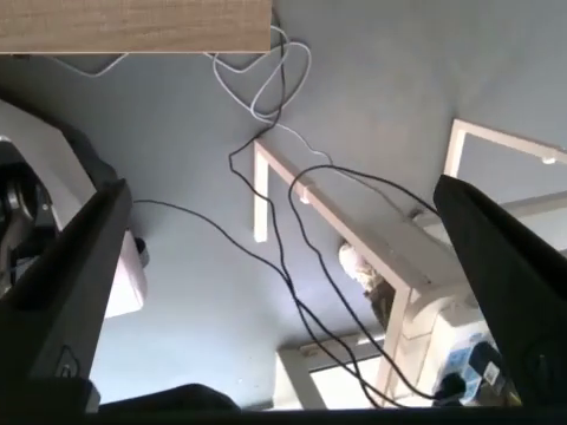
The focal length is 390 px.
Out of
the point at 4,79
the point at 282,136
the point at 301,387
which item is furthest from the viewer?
the point at 301,387

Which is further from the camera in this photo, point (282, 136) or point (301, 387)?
point (301, 387)

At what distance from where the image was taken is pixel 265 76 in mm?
972

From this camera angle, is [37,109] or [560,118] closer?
[37,109]

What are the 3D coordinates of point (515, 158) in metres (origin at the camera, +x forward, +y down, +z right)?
(1.463, -0.194, 0.831)

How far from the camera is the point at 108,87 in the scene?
850mm

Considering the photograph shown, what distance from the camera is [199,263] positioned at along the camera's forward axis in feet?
3.760

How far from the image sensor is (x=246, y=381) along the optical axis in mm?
1432

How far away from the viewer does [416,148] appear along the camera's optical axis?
1.268 m

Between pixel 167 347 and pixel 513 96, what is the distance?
1.404 m

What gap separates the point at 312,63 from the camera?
1.015 m

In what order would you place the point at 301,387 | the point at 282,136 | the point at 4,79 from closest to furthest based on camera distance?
the point at 4,79 → the point at 282,136 → the point at 301,387

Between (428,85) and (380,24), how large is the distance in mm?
250

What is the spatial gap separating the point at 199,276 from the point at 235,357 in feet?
1.257

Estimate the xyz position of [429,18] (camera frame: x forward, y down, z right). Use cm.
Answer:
(109.7, -53.6, 39.9)

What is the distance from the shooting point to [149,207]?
101.4 centimetres

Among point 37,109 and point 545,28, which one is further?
point 545,28

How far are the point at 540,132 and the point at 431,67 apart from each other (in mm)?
597

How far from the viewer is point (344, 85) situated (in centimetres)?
107.5

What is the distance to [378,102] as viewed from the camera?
3.736 ft

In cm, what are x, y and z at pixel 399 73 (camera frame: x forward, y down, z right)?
(112.9, -39.5, 32.8)

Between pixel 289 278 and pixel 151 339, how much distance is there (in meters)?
0.487

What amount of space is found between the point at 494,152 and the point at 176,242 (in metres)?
1.125
